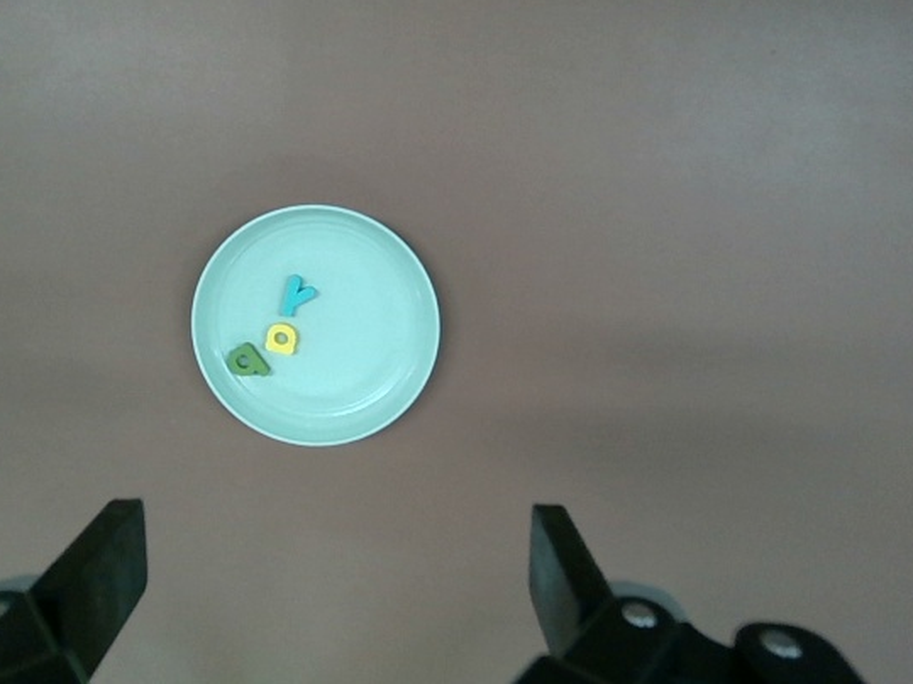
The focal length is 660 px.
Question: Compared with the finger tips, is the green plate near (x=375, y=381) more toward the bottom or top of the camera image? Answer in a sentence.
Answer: The green plate near (x=375, y=381) is closer to the top edge than the finger tips.

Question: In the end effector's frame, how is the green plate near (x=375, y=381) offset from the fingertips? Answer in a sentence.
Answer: It's 0.2 inches right, 2.7 inches down and 15.0 inches forward in the gripper's frame.

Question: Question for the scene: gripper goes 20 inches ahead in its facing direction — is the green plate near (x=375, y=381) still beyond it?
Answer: No

